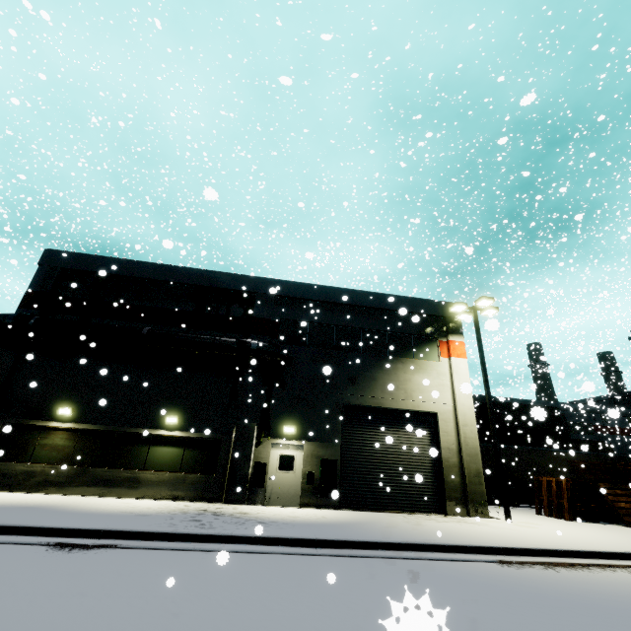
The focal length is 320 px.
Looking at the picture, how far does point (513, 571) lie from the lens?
7293 millimetres

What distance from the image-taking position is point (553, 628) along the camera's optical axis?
461 cm

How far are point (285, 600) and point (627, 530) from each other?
16052mm

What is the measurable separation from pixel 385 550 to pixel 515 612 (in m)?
3.43

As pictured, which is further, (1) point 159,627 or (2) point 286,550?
(2) point 286,550

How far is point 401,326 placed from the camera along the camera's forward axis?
17984 millimetres

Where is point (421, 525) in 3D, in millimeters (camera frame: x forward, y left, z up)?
(10828, -3638, -7191)

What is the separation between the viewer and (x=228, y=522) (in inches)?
356

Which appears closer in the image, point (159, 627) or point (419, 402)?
point (159, 627)

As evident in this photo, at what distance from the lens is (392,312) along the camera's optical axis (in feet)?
60.0

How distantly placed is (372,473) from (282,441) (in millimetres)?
4524

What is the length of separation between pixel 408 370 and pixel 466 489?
602cm

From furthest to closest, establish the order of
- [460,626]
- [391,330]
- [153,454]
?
[391,330] → [153,454] → [460,626]

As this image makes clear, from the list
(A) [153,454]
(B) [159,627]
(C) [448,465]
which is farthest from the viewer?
(C) [448,465]

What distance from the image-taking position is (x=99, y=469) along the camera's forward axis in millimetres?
13094

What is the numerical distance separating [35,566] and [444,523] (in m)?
11.9

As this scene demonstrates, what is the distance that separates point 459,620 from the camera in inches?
183

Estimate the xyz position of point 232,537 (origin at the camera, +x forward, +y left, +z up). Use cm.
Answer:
(760, 201, -535)

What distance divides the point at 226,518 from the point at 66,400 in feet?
31.7

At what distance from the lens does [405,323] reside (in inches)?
713

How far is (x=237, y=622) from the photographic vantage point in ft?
13.7

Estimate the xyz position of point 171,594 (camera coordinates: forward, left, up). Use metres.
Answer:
(4.87, 2.23, -4.30)

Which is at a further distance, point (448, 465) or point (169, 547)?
point (448, 465)
